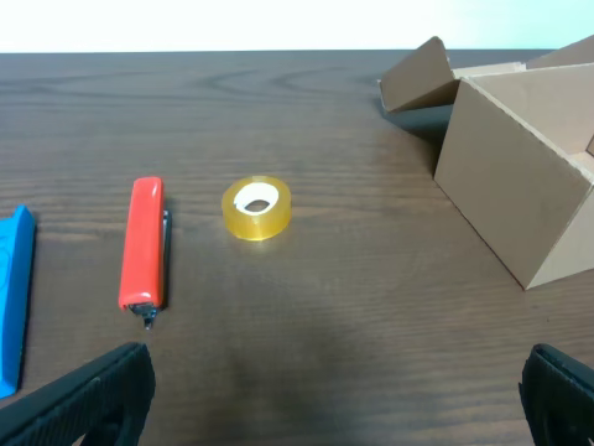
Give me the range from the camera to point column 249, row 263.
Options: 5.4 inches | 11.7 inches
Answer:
11.7 inches
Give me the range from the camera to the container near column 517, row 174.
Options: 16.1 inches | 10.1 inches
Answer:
10.1 inches
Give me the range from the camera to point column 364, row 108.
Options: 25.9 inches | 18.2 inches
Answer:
18.2 inches
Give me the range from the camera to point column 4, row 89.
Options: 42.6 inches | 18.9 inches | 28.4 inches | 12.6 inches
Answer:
18.9 inches
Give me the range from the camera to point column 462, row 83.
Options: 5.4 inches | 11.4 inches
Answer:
11.4 inches
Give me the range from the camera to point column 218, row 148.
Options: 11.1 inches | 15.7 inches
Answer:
15.7 inches
